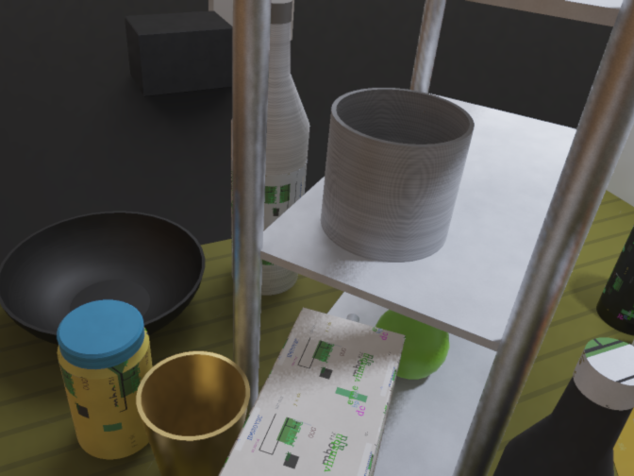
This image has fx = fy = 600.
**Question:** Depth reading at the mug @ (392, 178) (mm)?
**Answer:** 364

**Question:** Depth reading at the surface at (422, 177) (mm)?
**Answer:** 364

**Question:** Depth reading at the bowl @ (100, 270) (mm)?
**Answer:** 653

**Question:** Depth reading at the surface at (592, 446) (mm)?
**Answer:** 298

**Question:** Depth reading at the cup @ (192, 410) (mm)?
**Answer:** 471

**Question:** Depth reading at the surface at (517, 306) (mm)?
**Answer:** 320

